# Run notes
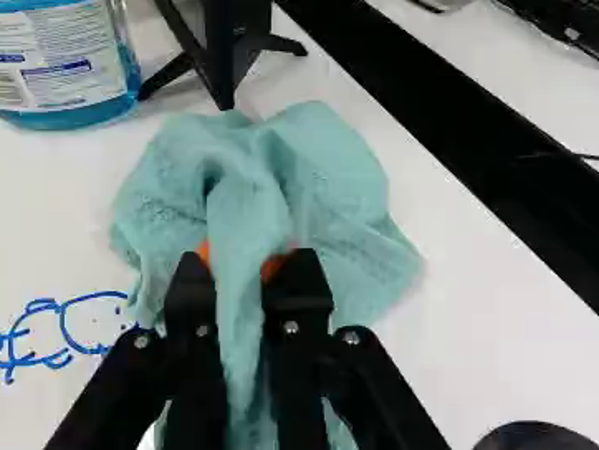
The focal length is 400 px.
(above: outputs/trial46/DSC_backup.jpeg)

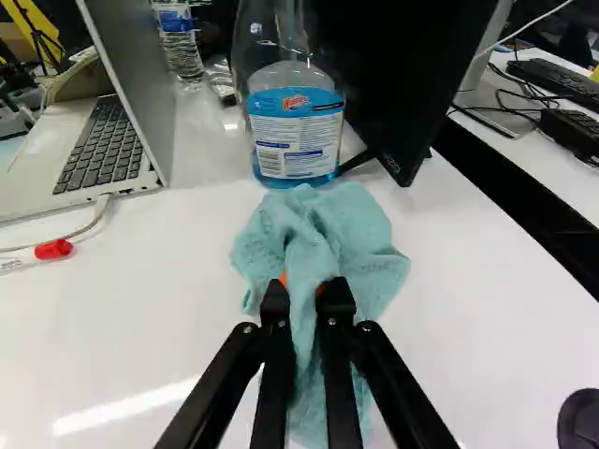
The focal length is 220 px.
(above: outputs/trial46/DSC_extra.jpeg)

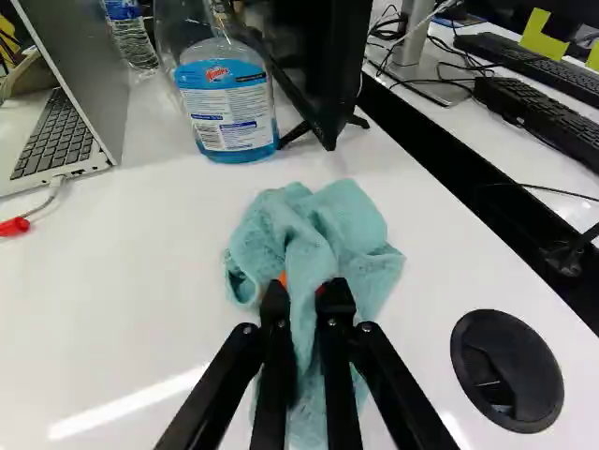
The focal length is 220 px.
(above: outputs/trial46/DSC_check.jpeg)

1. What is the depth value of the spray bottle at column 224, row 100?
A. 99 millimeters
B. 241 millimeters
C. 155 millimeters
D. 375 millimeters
B.
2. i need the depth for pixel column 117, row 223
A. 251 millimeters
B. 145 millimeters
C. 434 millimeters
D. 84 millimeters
A.
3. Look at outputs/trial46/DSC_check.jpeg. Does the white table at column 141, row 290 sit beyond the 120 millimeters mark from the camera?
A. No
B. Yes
B.
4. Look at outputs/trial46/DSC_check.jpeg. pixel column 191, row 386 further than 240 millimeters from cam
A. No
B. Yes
A.
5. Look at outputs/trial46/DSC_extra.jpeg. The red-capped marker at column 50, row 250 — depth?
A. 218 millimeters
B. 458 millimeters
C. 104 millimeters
A.
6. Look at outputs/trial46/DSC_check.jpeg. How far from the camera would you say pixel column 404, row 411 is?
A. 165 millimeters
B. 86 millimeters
B.
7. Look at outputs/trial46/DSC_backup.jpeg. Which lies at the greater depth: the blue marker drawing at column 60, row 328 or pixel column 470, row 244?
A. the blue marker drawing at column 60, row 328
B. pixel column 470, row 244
B.
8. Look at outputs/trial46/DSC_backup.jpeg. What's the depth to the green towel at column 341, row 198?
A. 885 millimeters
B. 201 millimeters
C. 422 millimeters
B.
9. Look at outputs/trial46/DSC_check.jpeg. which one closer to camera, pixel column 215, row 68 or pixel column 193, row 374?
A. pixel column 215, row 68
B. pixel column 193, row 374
B.
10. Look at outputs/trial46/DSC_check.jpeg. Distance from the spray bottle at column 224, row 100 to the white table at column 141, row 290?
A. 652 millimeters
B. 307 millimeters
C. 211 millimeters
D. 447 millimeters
C.
